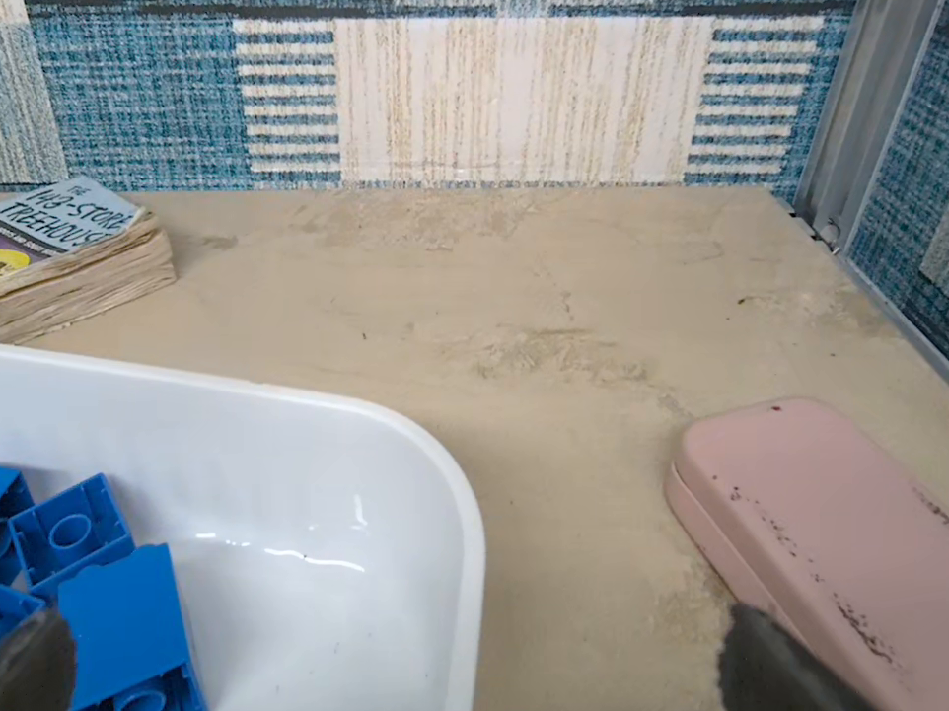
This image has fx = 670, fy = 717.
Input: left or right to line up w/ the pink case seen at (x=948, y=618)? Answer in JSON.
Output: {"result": "right"}
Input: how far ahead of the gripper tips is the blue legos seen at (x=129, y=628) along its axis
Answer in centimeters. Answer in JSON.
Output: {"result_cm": 6.3}
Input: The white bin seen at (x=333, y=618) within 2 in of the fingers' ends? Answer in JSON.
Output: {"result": false}
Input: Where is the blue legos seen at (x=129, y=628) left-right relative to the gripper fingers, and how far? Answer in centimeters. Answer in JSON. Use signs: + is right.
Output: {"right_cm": -7.7}
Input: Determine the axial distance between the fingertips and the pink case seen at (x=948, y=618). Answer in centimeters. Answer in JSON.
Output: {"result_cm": 6.7}
